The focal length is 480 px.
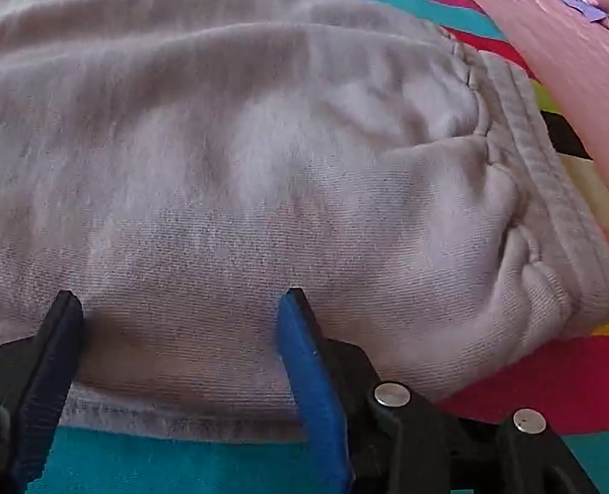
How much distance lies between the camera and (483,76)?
0.767 feet

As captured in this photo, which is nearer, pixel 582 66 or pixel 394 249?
pixel 394 249

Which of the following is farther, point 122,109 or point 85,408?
point 122,109

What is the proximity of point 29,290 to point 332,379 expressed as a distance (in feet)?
0.290

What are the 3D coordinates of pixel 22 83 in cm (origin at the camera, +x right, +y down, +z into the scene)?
(-11.9, -6.9, 16.9)

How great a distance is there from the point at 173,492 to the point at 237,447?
0.022 meters

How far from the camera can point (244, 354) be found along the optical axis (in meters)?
0.123

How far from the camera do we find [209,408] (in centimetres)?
11.6

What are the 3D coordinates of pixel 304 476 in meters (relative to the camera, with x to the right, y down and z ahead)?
(0.003, 0.065, 0.126)

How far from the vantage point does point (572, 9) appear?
0.981 m

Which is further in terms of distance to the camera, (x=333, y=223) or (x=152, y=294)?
(x=333, y=223)

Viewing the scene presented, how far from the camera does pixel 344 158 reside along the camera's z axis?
0.167m

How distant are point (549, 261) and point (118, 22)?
0.784 feet

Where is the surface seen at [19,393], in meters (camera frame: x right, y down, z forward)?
(-0.048, 0.028, 0.071)

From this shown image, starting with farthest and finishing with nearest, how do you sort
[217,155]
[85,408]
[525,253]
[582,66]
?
[582,66] > [217,155] > [525,253] > [85,408]

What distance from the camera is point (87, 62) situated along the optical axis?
7.00 inches

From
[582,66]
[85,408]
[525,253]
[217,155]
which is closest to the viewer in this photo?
[85,408]

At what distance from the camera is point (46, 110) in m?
0.164

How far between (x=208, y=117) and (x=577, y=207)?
16.1 cm

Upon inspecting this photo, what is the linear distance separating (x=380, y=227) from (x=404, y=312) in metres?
0.029

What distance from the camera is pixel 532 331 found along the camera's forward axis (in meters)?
0.129

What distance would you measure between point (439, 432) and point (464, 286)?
0.223 ft

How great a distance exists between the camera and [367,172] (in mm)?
163
